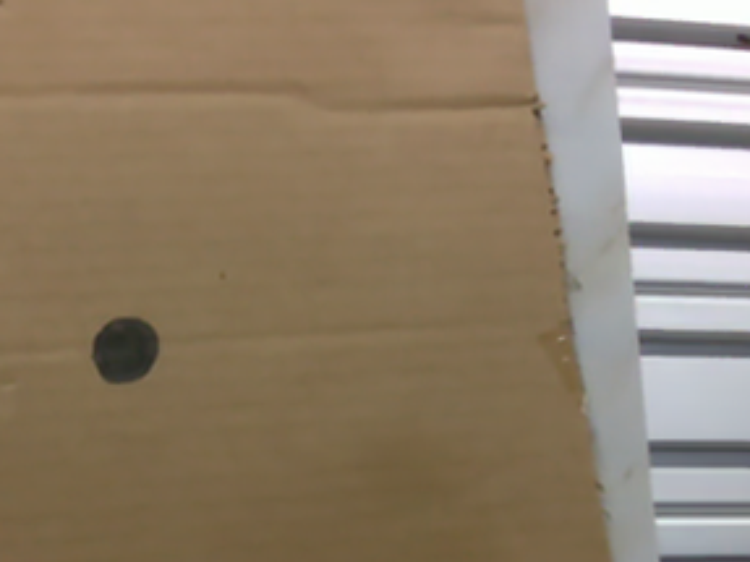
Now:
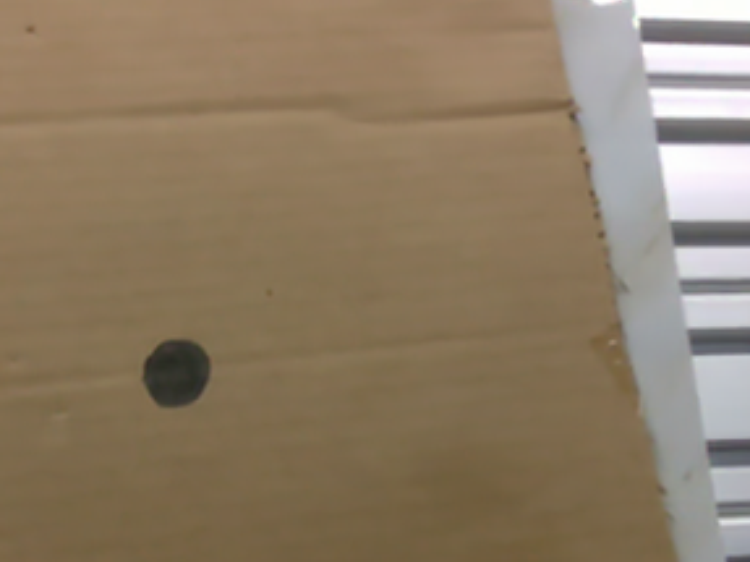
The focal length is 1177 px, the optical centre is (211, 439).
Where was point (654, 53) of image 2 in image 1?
[625, 52]
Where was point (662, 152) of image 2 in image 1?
[625, 152]
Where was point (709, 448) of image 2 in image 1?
[651, 448]
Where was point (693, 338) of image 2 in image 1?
[643, 338]
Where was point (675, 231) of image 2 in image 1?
[633, 231]
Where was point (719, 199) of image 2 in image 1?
[681, 202]
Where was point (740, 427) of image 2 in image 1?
[687, 429]
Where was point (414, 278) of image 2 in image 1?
[367, 267]
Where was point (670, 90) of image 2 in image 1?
[638, 90]
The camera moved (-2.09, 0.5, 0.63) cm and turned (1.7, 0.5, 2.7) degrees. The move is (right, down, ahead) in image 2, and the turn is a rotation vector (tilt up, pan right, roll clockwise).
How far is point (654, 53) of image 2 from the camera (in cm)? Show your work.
In image 1: (625, 52)
Lens distortion: small
Corrected for the turn = (625, 52) rotated by (-1.7, -0.5, -2.7) degrees = (592, 73)
Parallax in x = 592 - 654 = -62 px
Pixels from centre = 592 - 211 = 381 px
Depth = (focal length * move right - pixels from centre * move ahead) / parallax = (1177 * (-2.09) - 381 * 0.63) / (-62) = (-2459.93 - 240.03) / (-62) = -2699.96 / (-62) = 43.5 cm
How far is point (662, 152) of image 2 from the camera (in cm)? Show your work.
In image 1: (625, 152)
Lens distortion: small
Corrected for the turn = (625, 152) rotated by (-1.7, -0.5, -2.7) degrees = (598, 171)
Parallax in x = 598 - 662 = -64 px
Pixels from centre = 598 - 211 = 387 px
Depth = (focal length * move right - pixels from centre * move ahead) / parallax = (1177 * (-2.09) - 387 * 0.63) / (-64) = (-2459.93 - 243.81) / (-64) = -2703.74 / (-64) = 42.2 cm
